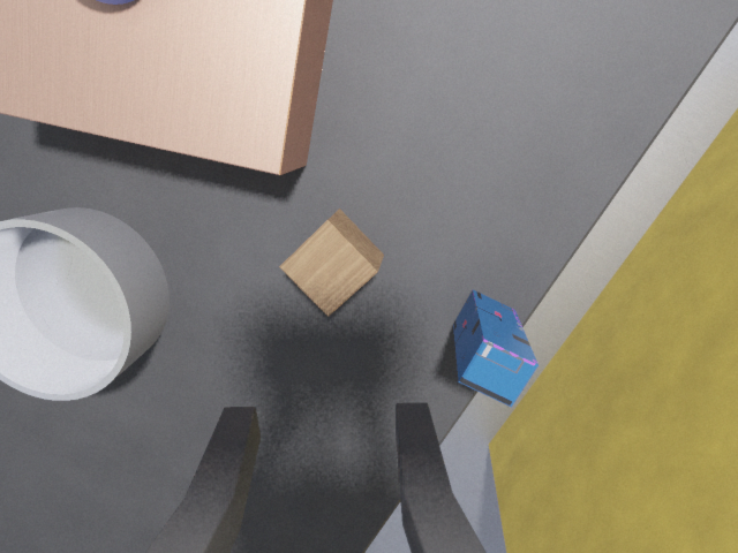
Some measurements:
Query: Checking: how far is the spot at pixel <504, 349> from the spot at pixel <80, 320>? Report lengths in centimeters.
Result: 22.8
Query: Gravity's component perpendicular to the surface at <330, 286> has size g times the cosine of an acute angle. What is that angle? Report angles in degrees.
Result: 0
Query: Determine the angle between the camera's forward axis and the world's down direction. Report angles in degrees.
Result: 18
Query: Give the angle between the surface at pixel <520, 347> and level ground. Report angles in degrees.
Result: 90
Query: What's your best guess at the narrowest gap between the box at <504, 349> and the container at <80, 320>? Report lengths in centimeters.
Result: 15.0
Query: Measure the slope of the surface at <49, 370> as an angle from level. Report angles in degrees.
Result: 89
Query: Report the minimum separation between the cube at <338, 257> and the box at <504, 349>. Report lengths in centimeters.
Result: 4.7
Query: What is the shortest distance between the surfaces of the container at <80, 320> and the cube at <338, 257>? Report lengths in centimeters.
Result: 7.2
